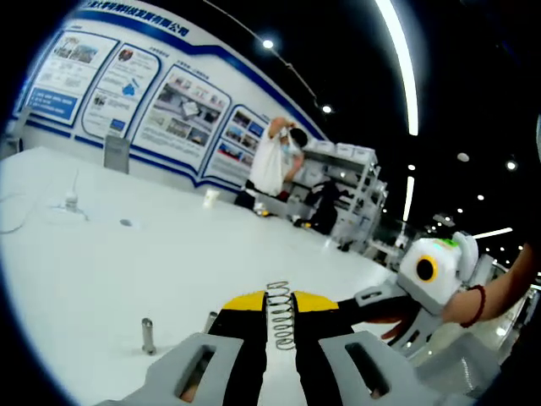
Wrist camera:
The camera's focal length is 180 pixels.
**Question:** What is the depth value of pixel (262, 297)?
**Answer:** 95 millimeters.

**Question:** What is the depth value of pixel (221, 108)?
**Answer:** 1961 millimeters.

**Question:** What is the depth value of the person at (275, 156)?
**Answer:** 1569 millimeters.

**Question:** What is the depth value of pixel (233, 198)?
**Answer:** 2674 millimeters.

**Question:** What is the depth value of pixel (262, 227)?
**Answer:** 1003 millimeters.

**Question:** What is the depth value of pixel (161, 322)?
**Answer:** 165 millimeters.

